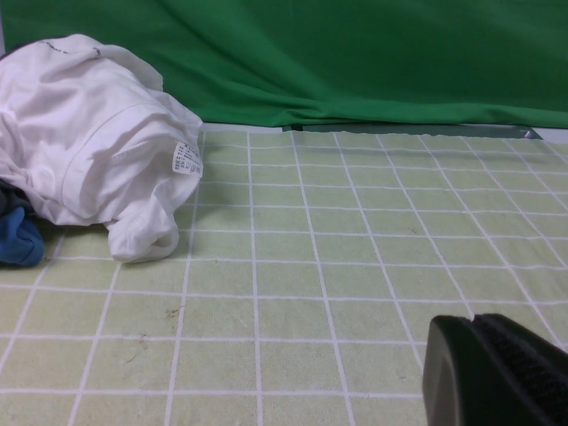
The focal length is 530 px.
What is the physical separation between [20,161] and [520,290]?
1.208 ft

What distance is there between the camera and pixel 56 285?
1.172 ft

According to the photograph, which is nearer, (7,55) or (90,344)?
(90,344)

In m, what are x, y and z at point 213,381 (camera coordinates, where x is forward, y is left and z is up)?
(0.300, 0.040, -0.096)

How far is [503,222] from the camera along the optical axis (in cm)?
47.1

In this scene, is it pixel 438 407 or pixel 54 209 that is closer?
pixel 438 407

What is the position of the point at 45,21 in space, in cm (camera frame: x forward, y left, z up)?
(53.5, 24.1, 19.4)

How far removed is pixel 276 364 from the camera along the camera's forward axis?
31.5 cm

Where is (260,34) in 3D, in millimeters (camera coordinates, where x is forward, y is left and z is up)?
(568, 25, 189)

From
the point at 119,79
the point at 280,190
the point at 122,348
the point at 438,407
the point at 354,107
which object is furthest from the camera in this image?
the point at 354,107

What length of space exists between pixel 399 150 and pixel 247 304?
298 mm

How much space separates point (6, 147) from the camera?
363mm

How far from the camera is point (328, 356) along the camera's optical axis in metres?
0.323

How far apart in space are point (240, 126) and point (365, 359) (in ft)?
1.157

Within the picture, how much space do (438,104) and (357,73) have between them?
0.108 meters

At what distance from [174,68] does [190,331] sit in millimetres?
343

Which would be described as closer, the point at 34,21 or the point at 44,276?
the point at 44,276

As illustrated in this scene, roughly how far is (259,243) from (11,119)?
0.198 m

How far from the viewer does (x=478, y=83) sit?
0.637m

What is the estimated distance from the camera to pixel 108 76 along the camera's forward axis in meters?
0.393

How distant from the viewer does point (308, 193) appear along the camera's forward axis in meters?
0.491

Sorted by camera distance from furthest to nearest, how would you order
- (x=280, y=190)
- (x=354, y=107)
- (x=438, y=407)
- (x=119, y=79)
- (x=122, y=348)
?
(x=354, y=107) > (x=280, y=190) > (x=119, y=79) > (x=122, y=348) > (x=438, y=407)

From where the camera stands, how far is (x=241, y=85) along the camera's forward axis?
0.597m
